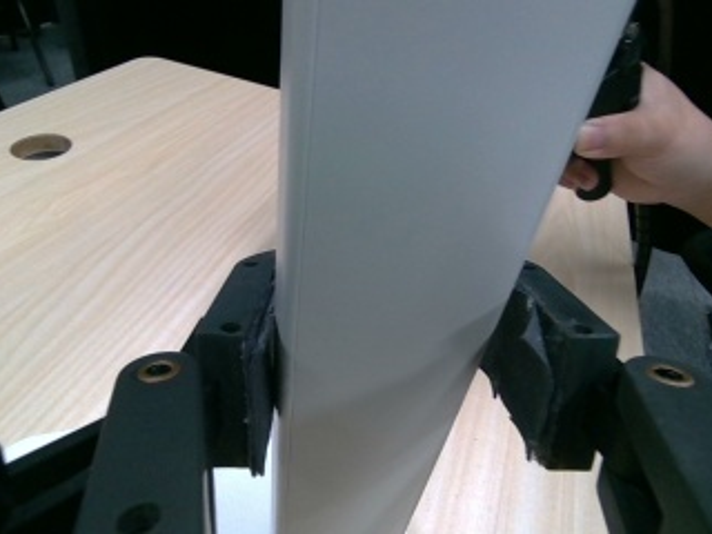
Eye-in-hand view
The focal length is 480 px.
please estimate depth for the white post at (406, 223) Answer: 71 millimetres
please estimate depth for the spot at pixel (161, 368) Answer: 70 millimetres
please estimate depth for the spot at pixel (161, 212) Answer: 376 millimetres
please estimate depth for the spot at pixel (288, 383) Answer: 86 millimetres
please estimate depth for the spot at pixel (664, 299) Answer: 1329 millimetres
